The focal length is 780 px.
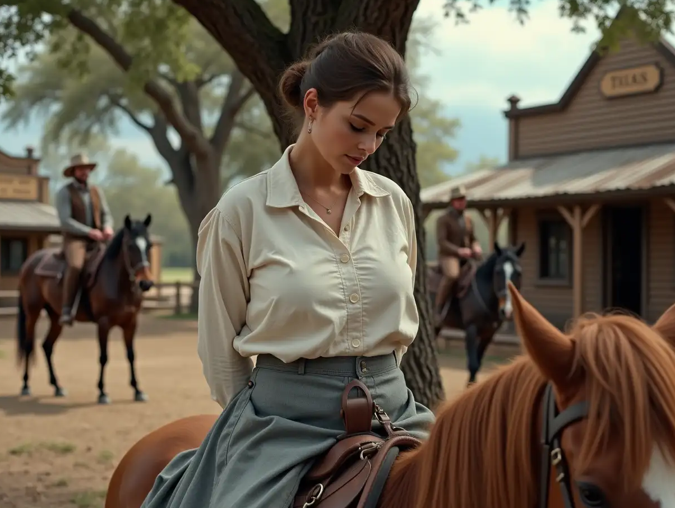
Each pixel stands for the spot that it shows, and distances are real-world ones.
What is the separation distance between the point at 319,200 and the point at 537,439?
0.90 m

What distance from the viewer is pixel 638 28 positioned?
28.1 feet

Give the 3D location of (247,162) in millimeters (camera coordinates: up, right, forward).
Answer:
(3650, -3594, 31103)

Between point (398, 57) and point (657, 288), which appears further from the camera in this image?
point (657, 288)

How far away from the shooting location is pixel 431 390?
5.07 metres

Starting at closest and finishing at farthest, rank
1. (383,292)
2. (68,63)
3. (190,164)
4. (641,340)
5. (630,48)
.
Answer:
(641,340), (383,292), (68,63), (630,48), (190,164)

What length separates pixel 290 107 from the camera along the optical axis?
7.40 ft

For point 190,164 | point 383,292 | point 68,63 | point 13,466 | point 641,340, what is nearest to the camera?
point 641,340

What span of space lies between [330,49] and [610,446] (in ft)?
3.95

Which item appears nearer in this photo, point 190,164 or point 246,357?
point 246,357

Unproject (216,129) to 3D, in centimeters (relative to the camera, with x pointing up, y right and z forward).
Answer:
(376, -367, 2354)

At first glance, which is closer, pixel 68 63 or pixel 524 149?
pixel 68 63

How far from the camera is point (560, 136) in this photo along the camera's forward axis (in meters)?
18.3

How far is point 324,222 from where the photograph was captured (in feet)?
6.76

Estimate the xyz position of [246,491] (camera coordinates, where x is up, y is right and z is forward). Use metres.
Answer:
(-0.57, -0.22, 1.85)

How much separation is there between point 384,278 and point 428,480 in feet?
1.80

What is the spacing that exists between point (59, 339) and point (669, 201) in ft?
42.2

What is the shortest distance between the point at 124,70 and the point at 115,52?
622 mm

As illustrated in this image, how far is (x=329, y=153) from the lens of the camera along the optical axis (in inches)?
80.1

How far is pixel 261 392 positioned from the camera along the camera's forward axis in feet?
6.63

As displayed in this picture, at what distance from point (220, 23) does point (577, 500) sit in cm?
439

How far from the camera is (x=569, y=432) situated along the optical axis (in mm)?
1421

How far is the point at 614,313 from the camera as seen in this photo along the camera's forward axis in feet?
5.73
